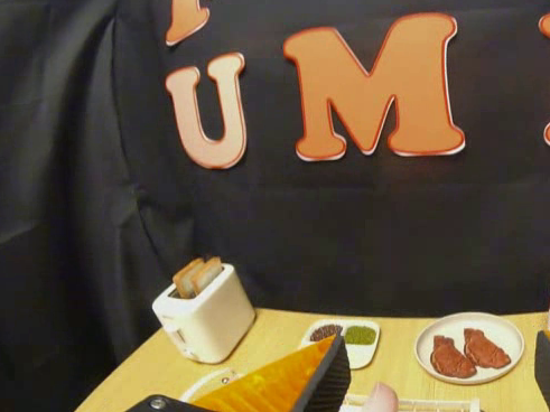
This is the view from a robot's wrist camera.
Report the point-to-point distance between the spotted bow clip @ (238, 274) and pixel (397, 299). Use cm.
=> spotted bow clip not visible
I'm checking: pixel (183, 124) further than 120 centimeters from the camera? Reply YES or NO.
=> NO
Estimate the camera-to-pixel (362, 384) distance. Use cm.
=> 53.7
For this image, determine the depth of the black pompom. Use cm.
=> not in frame
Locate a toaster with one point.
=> (204, 312)
